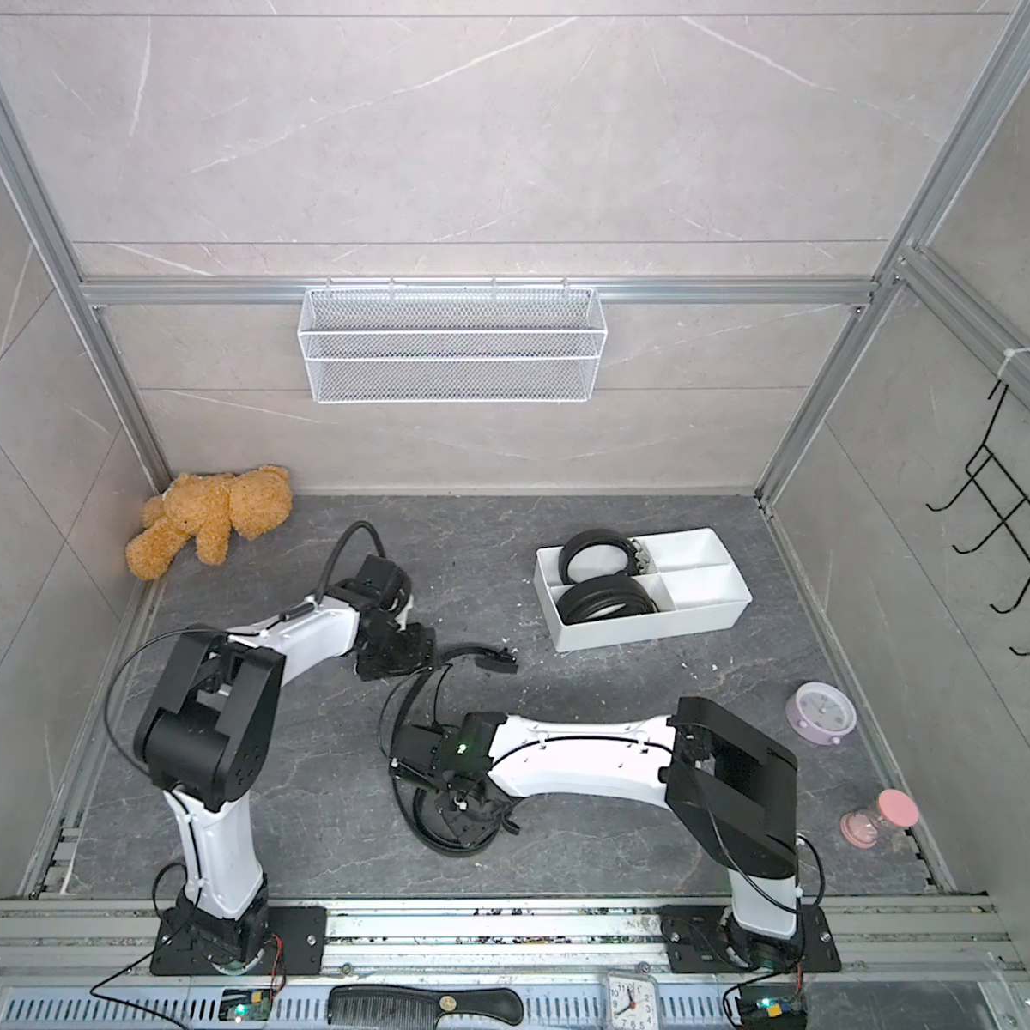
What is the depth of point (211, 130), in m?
0.786
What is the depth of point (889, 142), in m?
0.803
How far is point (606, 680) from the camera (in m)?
0.981
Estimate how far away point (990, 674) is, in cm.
78.8
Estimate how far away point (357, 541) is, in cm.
116.4
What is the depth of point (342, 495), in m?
1.245
